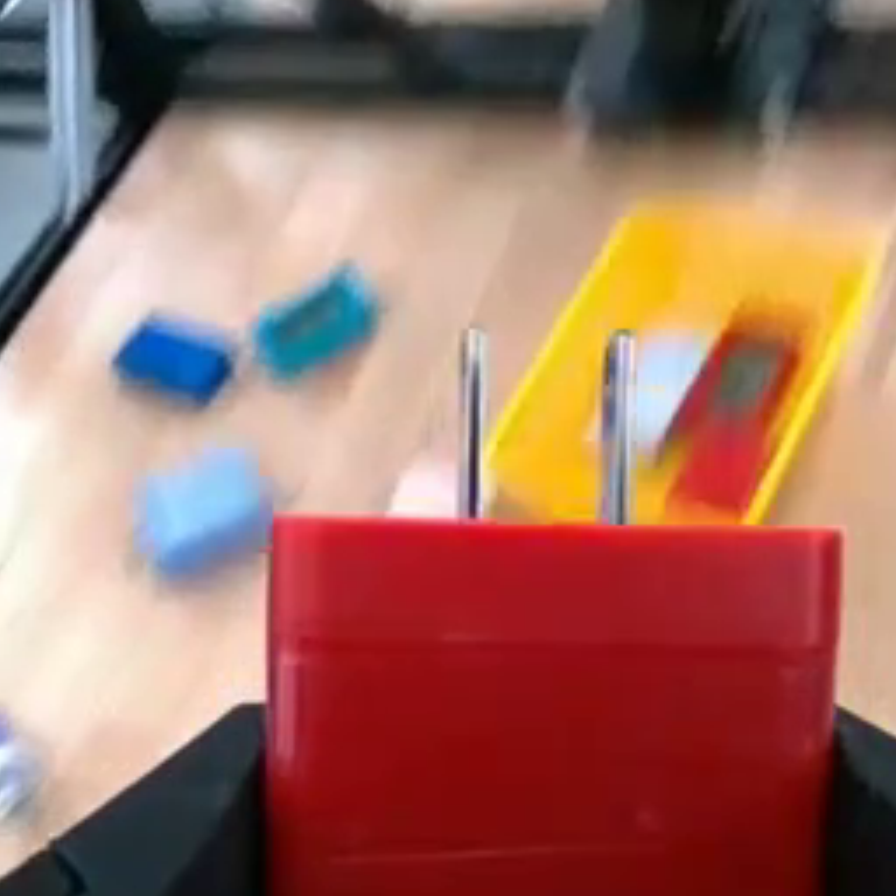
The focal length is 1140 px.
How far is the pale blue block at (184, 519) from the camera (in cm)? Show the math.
Physical size ≈ 6.2 cm
Endpoints: (138, 538), (265, 488)
Size in pixels = sqrt((265 - 138)^2 + (538 - 488)^2) = 136 px
Depth = focal length * physical size / size in pixels = 1140 * 6.2 / 136 = 52.0 cm
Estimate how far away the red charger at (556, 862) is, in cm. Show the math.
Physical size ≈ 4.2 cm
Endpoints: (268, 856), (817, 868)
Size in pixels = sqrt((817 - 268)^2 + (868 - 856)^2) = 549 px
Depth = focal length * physical size / size in pixels = 1140 * 4.2 / 549 = 8.7 cm
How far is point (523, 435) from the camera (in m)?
0.470
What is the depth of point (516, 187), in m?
0.622
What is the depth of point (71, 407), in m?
0.617
